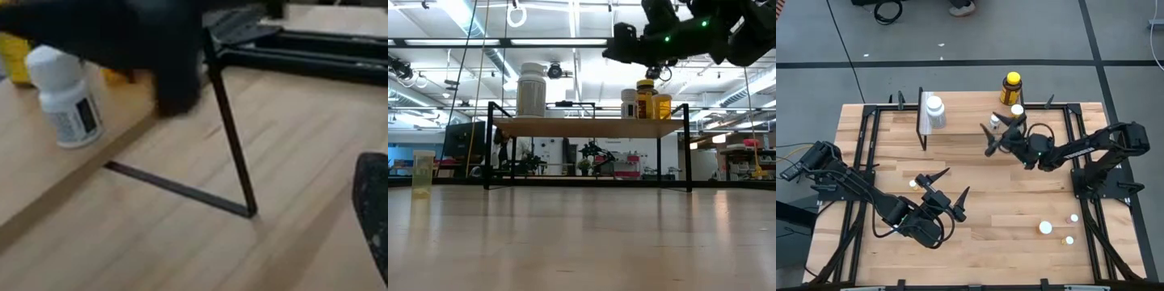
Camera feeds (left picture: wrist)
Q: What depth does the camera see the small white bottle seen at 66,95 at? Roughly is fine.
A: 38cm.
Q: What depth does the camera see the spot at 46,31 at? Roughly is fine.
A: 27cm.
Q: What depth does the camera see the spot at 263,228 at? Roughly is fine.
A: 52cm.
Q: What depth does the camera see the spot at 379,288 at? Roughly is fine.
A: 44cm.
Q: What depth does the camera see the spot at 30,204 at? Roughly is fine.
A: 36cm.
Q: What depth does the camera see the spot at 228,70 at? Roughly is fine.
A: 79cm.
